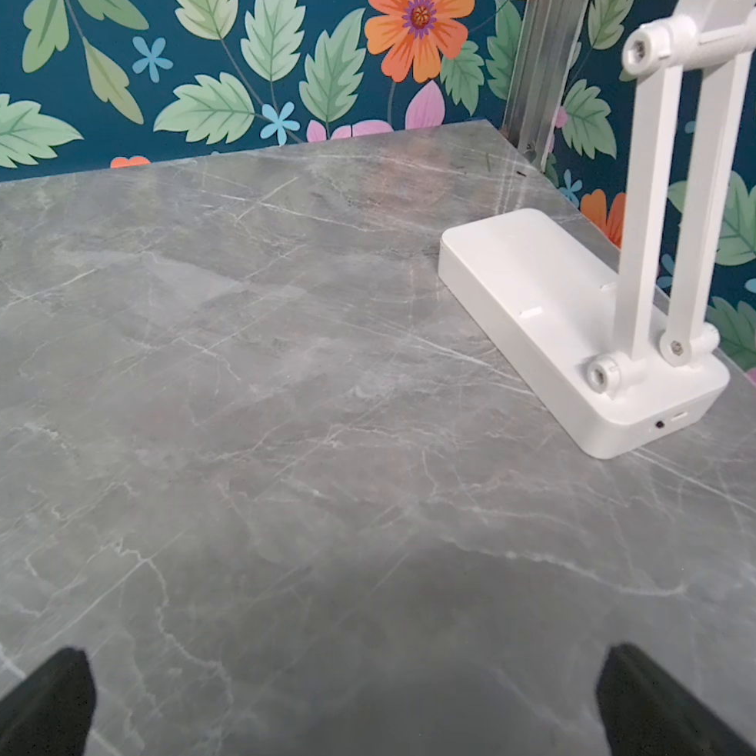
Along where the gripper points, the separation between its tips and the white folding stand at (576, 331) is 6.3 inches.
I need to move sideways to line up with the white folding stand at (576, 331), and the move is 4.4 inches to the right.
